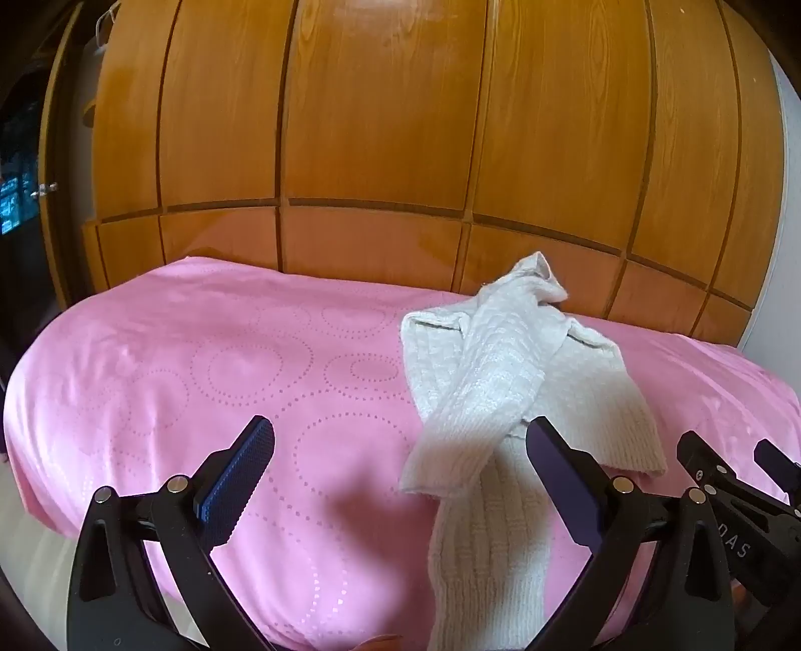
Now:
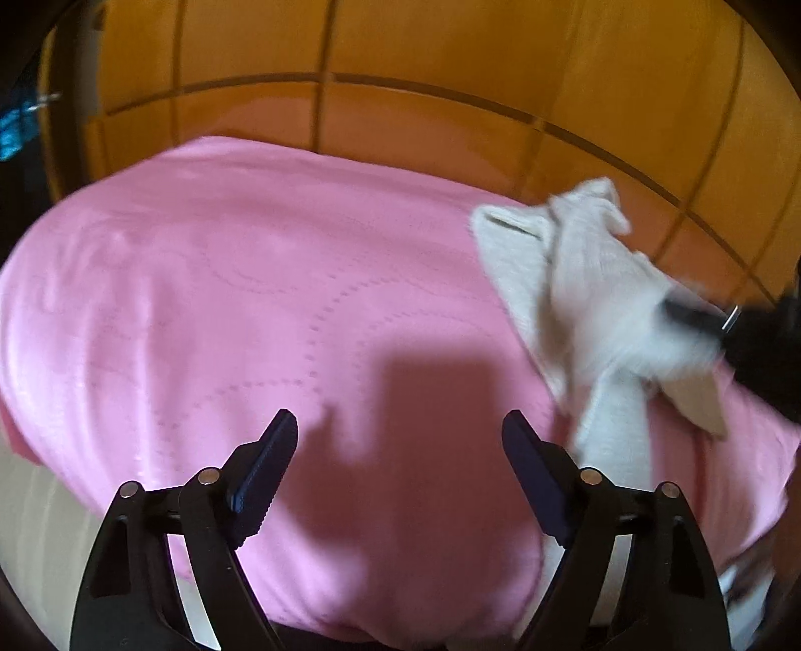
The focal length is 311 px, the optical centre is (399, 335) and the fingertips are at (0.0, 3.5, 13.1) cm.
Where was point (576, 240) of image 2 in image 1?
[478, 333]
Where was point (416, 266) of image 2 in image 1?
[345, 377]
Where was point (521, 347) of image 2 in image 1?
[420, 435]
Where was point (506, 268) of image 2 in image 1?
[420, 368]
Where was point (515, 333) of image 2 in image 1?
[420, 423]
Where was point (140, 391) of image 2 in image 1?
[152, 471]
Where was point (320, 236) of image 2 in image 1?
[275, 358]
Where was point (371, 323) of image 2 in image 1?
[307, 424]
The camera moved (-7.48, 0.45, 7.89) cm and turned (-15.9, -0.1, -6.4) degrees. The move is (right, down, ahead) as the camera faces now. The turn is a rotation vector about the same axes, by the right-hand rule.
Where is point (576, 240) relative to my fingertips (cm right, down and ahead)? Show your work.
Match in image 1: (478, 333)
Lens distortion: too large to triangulate
Estimated depth ≈ 27.3 cm
Right of the camera ≈ 18.4 cm
Down from the camera ≈ -9.9 cm
Offset = (right, down, depth) - fingertips = (18.4, -9.9, 27.3) - (0.0, 3.5, 13.1) = (18.4, -13.4, 14.2) cm
Between the fingers? no
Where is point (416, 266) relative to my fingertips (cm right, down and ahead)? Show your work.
Match in image 1: (345, 377)
Lens distortion: small
Without the rotation = (345, 377) rotated by (15.9, 0.1, 6.4) degrees = (346, 284)
Parallax in x = 346 - 416 = -70 px
Pixels from centre = 346 - 399 = -53 px
Depth = (focal length × move right - pixels from centre × move ahead) / parallax = (311 × (-7.48) - (-53) × 7.89) / (-70) = (-2326.28 - (-418.17)) / (-70) = -1908.11 / (-70) = 27.3 cm
Right of the camera = (x - centre x) × depth / focal length = (416 - 399) × 27.3 / 311 = 1.5 cm
Down from the camera = (y - centre y) × depth / focal length = (266 - 335) × 27.3 / 311 = -6.1 cm
Offset = (right, down, depth) - fingertips = (1.5, -6.1, 27.3) - (0.0, 3.5, 13.1) = (1.5, -9.6, 14.2) cm
Between the fingers? no
